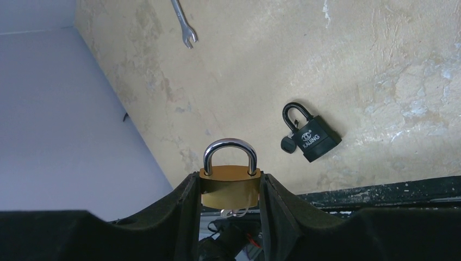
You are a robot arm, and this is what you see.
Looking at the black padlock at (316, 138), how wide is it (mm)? The real width of the black padlock at (316, 138) is roughly 51 mm.
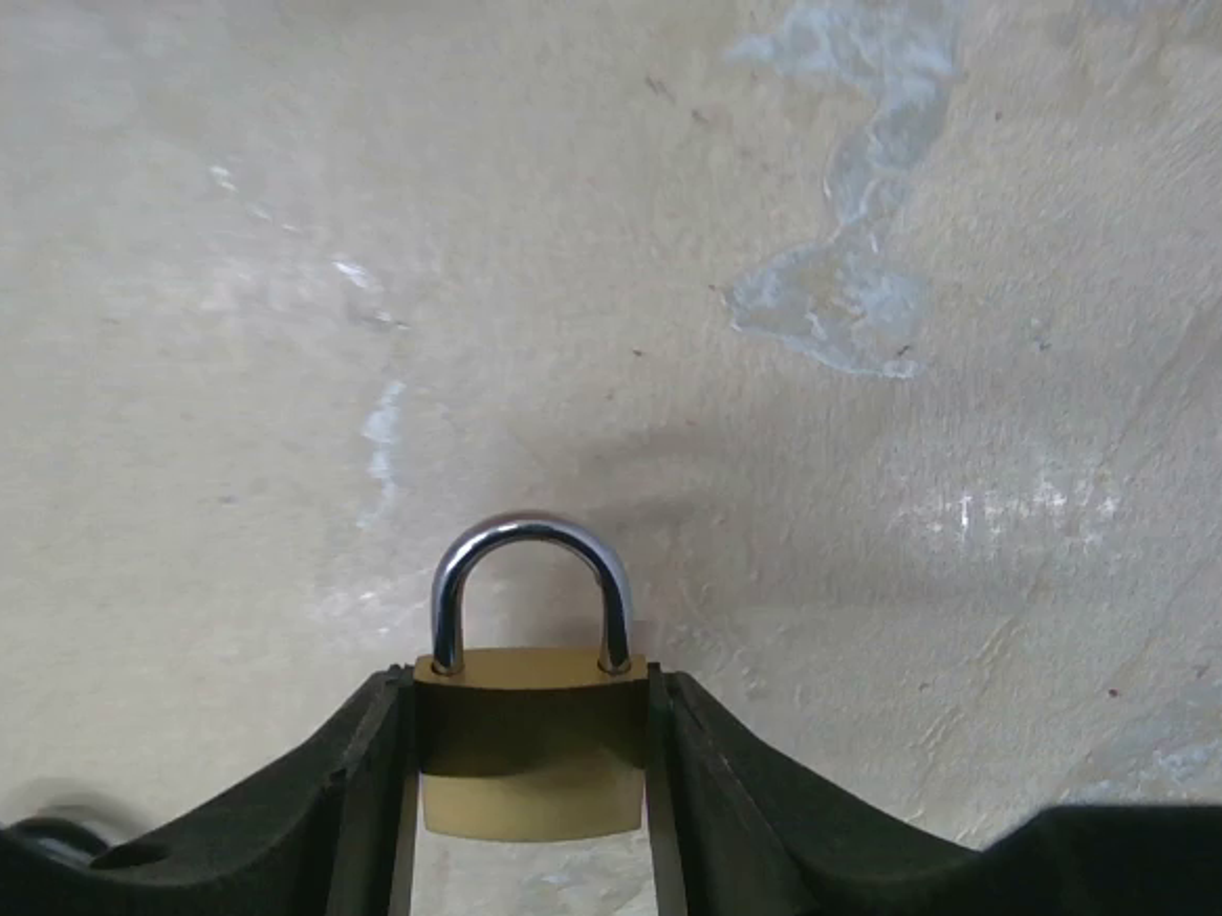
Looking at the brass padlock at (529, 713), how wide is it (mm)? The real width of the brass padlock at (529, 713) is roughly 36 mm.
